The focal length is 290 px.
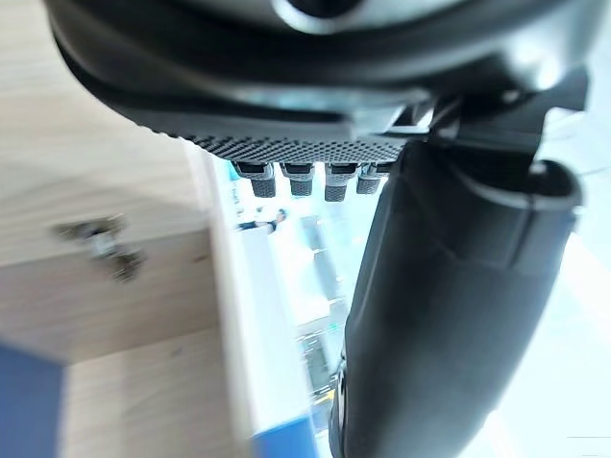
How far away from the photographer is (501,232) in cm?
4.2

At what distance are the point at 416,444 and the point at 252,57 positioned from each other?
73 mm

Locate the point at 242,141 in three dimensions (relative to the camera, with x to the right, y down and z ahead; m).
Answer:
(-0.014, -0.020, 0.067)

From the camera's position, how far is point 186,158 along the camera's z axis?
0.252 meters

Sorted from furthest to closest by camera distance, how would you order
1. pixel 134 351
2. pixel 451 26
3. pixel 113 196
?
pixel 134 351 → pixel 113 196 → pixel 451 26

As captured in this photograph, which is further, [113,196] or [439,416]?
[113,196]

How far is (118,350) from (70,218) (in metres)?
0.285

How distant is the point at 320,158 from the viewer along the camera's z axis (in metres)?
0.083

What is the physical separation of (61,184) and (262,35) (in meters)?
0.268

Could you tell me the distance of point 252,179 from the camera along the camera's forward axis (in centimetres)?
13.5

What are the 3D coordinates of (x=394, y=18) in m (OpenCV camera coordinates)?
(0.012, -0.027, 0.038)

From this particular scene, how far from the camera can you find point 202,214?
0.953ft

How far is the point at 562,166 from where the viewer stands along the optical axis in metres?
0.047

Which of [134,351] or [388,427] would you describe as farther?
[134,351]

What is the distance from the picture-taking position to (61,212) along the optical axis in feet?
0.811

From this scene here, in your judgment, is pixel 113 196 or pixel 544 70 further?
pixel 113 196

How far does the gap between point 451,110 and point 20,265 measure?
1.187 ft

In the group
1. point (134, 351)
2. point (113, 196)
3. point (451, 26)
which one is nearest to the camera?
point (451, 26)

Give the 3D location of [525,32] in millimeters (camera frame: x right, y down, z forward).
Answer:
(29, -26, 37)

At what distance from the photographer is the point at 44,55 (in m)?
0.189

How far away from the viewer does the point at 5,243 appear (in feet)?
0.817

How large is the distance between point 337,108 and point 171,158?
23.4cm

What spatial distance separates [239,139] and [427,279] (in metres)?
0.048
